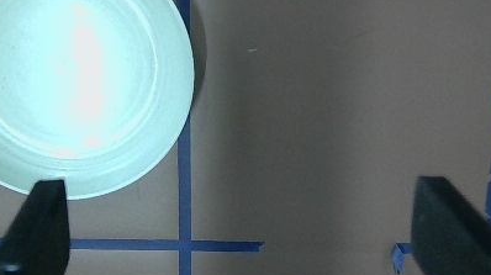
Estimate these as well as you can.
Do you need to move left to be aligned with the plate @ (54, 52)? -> Yes.
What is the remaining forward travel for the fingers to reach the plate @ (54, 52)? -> 10.4 in.
